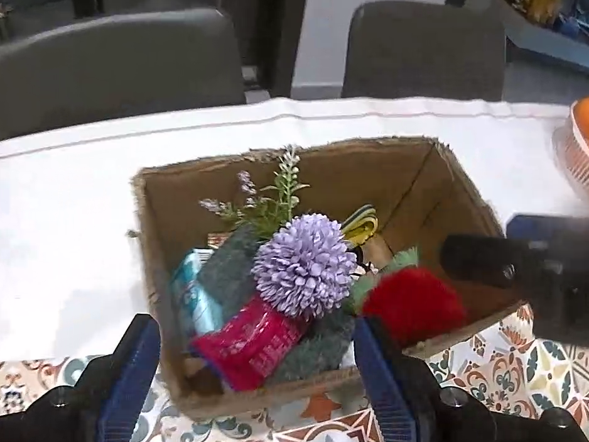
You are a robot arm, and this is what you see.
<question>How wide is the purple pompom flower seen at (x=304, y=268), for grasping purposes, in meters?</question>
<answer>~0.059 m.</answer>
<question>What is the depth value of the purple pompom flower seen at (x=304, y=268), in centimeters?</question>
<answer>~21.7 cm.</answer>
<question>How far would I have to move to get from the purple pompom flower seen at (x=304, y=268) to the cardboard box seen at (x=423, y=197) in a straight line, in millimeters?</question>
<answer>~159 mm.</answer>
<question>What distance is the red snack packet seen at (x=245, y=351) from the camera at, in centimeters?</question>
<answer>~22.8 cm.</answer>
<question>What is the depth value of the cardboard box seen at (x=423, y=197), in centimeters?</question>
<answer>~31.3 cm.</answer>
